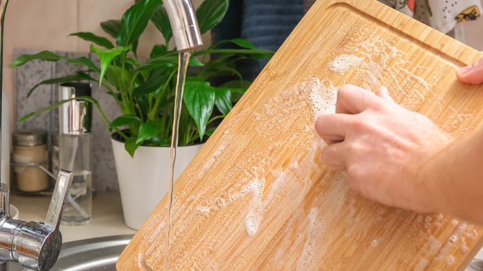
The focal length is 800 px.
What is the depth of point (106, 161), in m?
1.192
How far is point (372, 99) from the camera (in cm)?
80.2
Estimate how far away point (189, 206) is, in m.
0.865
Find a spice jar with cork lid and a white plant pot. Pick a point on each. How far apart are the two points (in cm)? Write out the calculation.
Spice jar with cork lid: at (30, 160), depth: about 114.0 cm
White plant pot: at (147, 177), depth: about 103.4 cm
Difference in the image plane: about 18.0 cm
Depth difference = 114.0 - 103.4 = 10.6 cm
Straight-line distance = sqrt(difference in the image plane^2 + depth difference^2) = sqrt(18.0^2 + 10.6^2) = 20.9 cm
